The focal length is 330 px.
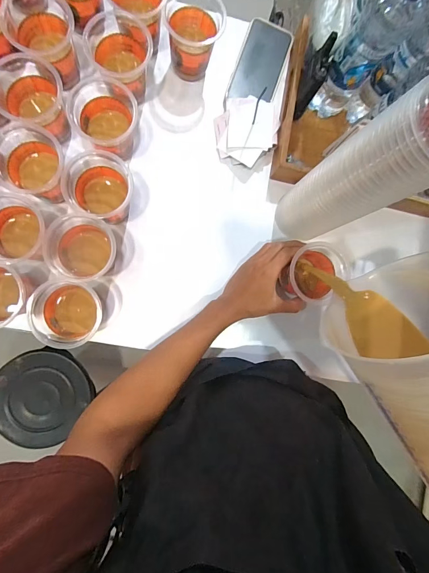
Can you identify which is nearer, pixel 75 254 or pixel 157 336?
pixel 75 254

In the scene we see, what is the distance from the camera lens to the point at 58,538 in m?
0.224

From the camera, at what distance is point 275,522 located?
24.7 cm

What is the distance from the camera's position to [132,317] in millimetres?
544

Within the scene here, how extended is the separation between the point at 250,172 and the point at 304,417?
40.3 cm

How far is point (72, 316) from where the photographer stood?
491 millimetres

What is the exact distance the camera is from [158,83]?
0.563m

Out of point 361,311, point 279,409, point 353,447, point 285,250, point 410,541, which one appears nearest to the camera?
point 410,541

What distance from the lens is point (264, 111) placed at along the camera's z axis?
54.4 centimetres

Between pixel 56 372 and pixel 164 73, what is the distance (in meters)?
0.803

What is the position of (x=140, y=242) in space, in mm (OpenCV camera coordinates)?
(-123, -73, 543)

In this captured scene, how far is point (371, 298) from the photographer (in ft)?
1.496

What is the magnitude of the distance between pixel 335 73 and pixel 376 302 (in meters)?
0.349

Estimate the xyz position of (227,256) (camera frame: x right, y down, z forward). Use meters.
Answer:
(0.022, -0.051, 0.564)

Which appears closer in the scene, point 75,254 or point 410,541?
point 410,541

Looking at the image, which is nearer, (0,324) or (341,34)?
(0,324)

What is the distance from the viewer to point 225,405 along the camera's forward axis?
401 millimetres

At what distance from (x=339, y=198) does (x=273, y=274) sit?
14.2 cm

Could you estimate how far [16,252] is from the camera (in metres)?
0.477

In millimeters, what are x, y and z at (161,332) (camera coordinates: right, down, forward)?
(-88, 77, 553)

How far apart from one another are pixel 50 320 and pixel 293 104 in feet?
1.653

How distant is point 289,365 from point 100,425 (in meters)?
0.286

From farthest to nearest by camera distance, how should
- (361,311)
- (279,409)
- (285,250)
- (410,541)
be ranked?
(285,250)
(361,311)
(279,409)
(410,541)
